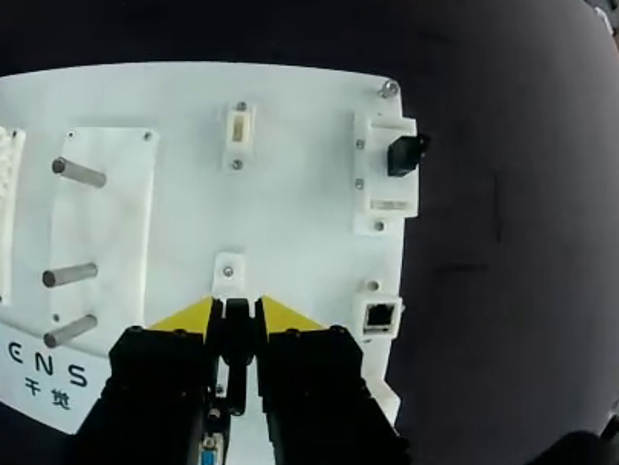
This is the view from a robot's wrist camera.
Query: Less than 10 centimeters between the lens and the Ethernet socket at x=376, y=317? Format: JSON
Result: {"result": false}
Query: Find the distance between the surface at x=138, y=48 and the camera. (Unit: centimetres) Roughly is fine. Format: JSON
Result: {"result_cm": 16}
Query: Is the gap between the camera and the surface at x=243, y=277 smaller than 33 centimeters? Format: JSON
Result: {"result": true}
